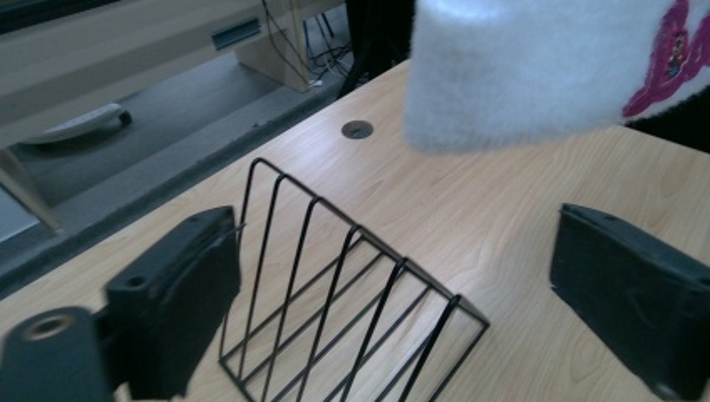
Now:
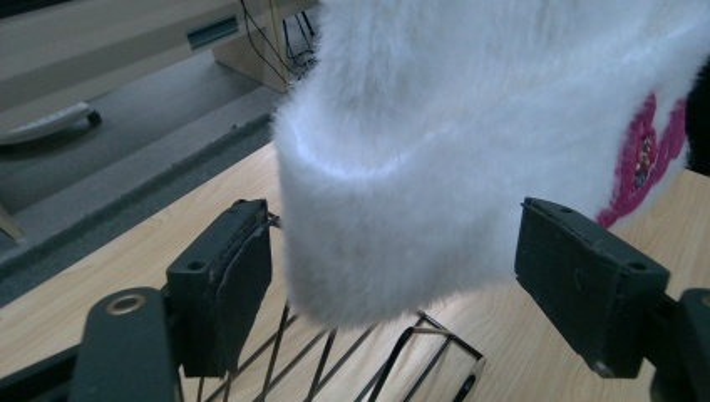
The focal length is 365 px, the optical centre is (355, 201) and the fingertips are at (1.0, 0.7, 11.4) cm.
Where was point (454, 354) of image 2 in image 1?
[459, 319]
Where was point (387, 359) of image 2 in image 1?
[388, 329]
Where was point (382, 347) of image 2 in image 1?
[386, 316]
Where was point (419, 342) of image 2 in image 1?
[424, 309]
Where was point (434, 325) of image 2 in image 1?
[441, 293]
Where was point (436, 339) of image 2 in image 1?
[440, 304]
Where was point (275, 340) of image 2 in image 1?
[281, 312]
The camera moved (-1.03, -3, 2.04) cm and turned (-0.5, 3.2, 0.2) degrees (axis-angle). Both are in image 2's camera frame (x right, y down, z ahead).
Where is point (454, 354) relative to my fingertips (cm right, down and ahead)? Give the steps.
In image 1: (459, 319)
Lens distortion: small
Without the rotation = (459, 319) rotated by (0.5, -3.2, -0.2) degrees = (437, 314)
Shift in y = 314 − 354 = -40 px
Pixels from centre = 314 − 201 = 113 px
Depth = (focal length × move down − pixels from centre × move ahead) / shift = (365 × (-3) − 113 × 2.04) / (-40) = (-1095 − 230.52) / (-40) = -1325.52 / (-40) = 33.1 cm
Right of the camera = (x − centre x) × depth / focal length = (454 − 355) × 33.1 / 365 = 9.0 cm
Down from the camera = (y − centre y) × depth / focal length = (354 − 201) × 33.1 / 365 = 13.9 cm
Offset = (right, down, depth) − fingertips = (9.0, 13.9, 33.1) − (1.0, 0.7, 11.4) = (8.0, 13.2, 21.7) cm
Between the fingers? no
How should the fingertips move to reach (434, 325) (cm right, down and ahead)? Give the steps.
In image 1: (441, 293)
Lens distortion: small
Without the rotation = (441, 293) rotated by (0.5, -3.2, -0.2) degrees = (420, 288)
Shift in y = 288 − 325 = -37 px
Pixels from centre = 288 − 201 = 87 px
Depth = (focal length × move down − pixels from centre × move ahead) / shift = (365 × (-3) − 87 × 2.04) / (-37) = (-1095 − 177.48) / (-37) = -1272.48 / (-37) = 34.4 cm
Right of the camera = (x − centre x) × depth / focal length = (434 − 355) × 34.4 / 365 = 7.4 cm
Down from the camera = (y − centre y) × depth / focal length = (325 − 201) × 34.4 / 365 = 11.7 cm
Offset = (right, down, depth) − fingertips = (7.4, 11.7, 34.4) − (1.0, 0.7, 11.4) = (6.4, 11.0, 23.0) cm
Between the fingers? no
